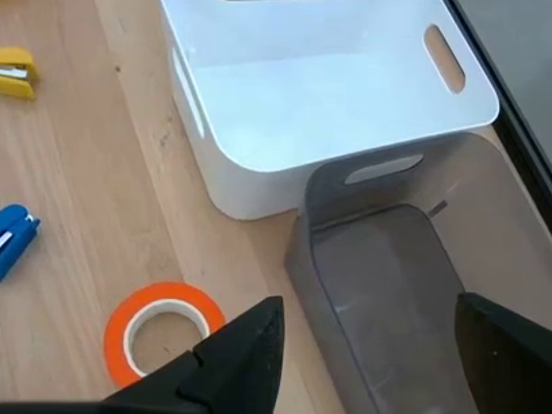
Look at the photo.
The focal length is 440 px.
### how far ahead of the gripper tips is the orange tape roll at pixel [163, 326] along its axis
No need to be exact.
12 cm.

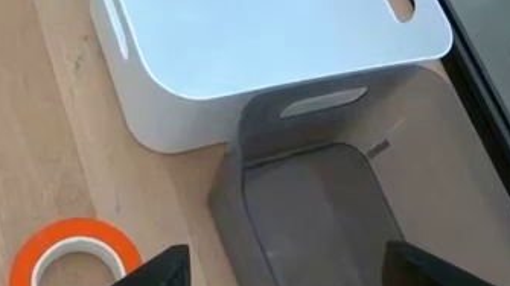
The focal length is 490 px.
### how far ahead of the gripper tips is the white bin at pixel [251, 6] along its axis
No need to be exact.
28 cm.

